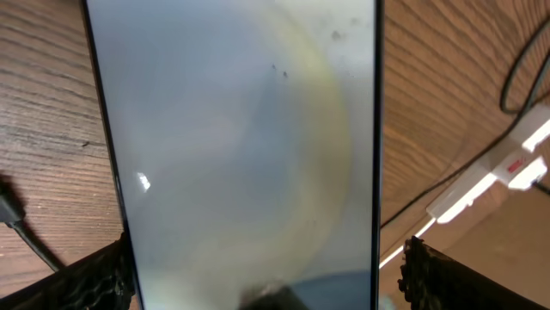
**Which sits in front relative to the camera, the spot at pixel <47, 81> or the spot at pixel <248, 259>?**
spot at pixel <248, 259>

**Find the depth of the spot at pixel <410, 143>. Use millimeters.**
275

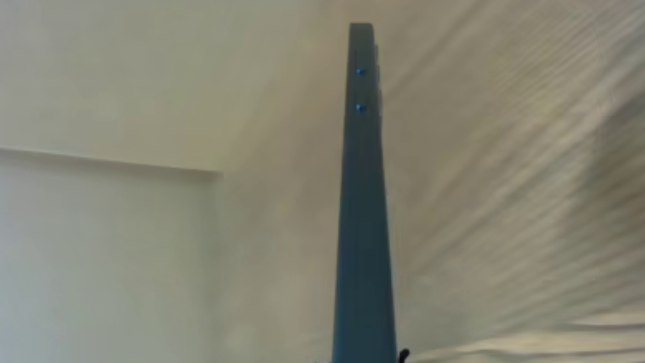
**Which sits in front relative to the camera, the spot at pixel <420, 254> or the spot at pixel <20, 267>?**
spot at pixel <420, 254>

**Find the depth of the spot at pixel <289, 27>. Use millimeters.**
621

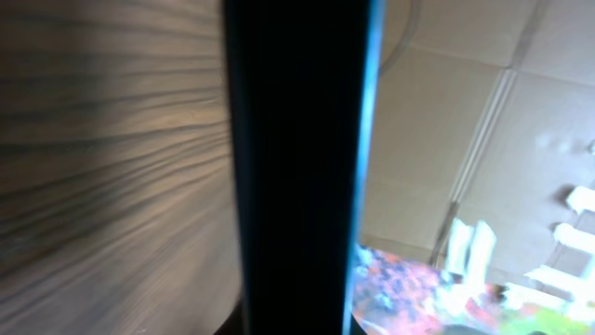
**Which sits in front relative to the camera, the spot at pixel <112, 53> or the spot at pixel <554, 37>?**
spot at pixel <112, 53>

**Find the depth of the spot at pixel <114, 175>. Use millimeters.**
106

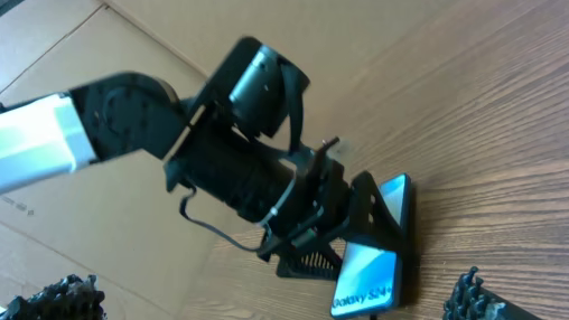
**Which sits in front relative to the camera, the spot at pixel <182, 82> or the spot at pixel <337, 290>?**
spot at pixel <337, 290>

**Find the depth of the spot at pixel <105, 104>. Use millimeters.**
249

